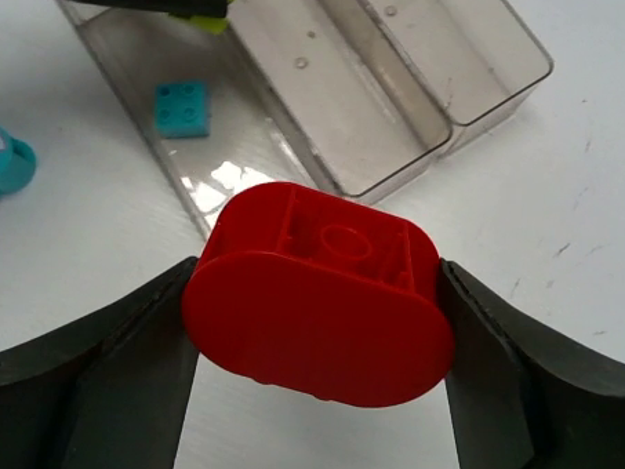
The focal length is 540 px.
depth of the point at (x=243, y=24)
I'd estimate 39.2 centimetres.

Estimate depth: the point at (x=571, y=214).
That's 36.8 centimetres.

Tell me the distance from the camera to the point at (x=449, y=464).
It's roughly 34.1 centimetres from the lens.

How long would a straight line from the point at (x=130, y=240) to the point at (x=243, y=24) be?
Best guess: 17.5 centimetres.

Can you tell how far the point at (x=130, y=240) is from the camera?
Close to 36.6 centimetres.

